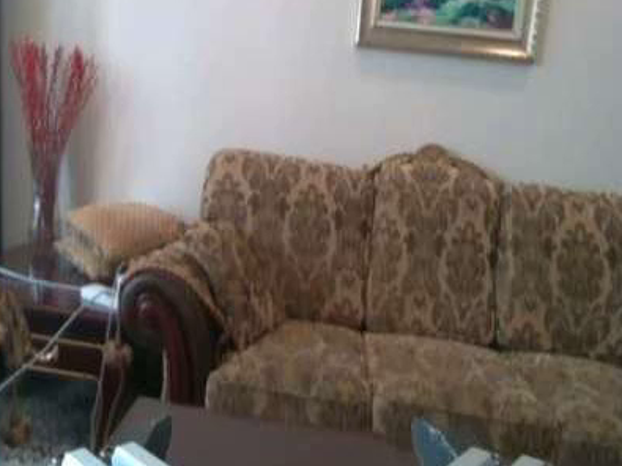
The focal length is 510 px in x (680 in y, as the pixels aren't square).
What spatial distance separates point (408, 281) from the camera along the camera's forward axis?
2.187 metres

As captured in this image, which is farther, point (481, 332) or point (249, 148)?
point (249, 148)

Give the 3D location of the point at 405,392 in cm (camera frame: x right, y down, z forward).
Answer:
(29.7, 38.2, 164.4)

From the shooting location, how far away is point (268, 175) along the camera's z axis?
2.237m

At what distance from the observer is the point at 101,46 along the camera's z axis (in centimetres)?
249.6

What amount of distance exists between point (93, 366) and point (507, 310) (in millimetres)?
1642

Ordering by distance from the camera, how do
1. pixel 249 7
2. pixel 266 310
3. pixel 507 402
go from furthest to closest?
pixel 249 7
pixel 266 310
pixel 507 402

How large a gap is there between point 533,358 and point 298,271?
95.9 cm

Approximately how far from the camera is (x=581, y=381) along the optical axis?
186.7 centimetres

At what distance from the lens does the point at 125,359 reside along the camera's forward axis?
170.8cm

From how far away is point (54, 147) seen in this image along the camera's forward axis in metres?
2.375

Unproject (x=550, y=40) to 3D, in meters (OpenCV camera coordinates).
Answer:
(1.076, -0.652, 2.437)

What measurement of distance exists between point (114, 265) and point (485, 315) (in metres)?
1.523

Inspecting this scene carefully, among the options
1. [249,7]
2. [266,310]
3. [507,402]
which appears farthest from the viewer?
[249,7]

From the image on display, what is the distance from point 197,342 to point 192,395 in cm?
13.6

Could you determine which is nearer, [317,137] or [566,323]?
[566,323]

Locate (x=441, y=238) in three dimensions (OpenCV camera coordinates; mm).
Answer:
(545, 19, 2210)

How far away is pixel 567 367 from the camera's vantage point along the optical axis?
1.985 metres

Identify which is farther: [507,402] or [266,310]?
[266,310]

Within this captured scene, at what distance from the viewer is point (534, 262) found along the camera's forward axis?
2175 millimetres

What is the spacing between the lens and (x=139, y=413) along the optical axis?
3.847ft

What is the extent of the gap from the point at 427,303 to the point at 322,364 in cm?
63.5

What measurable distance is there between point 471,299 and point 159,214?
1.366m
